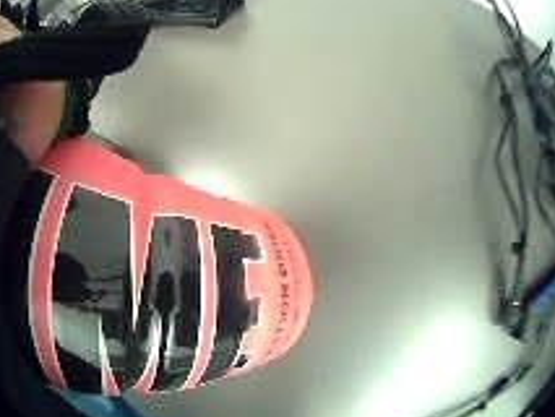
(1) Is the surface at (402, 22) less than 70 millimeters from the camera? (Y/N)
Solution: N
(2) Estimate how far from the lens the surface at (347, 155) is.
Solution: Approximately 121 millimeters
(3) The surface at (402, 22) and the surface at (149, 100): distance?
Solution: Approximately 280 millimeters
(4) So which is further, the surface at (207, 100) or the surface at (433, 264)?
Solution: The surface at (207, 100)
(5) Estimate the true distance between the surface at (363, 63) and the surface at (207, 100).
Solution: Approximately 137 millimeters
